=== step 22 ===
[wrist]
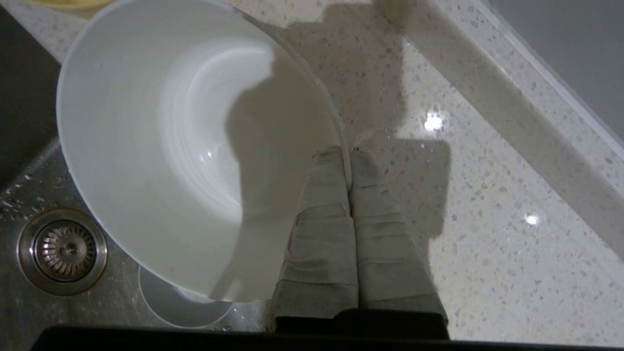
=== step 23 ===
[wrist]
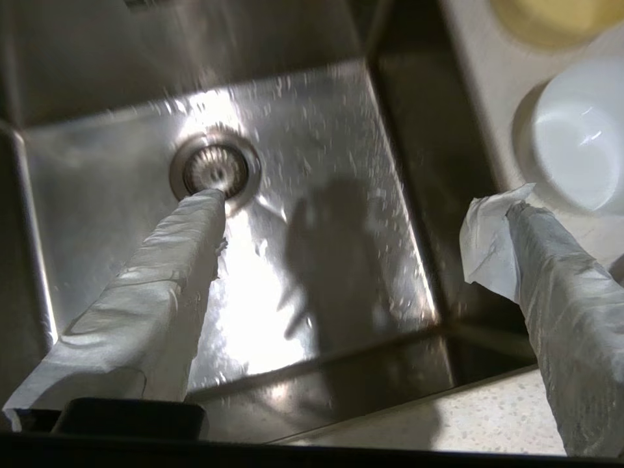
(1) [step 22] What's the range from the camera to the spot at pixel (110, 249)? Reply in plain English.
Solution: Roughly 43.4 centimeters from the viewpoint.
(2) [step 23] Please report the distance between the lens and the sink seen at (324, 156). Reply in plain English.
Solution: It's about 56.4 centimeters away.
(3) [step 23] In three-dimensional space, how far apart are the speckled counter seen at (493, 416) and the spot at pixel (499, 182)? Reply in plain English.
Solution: About 18.5 centimeters.
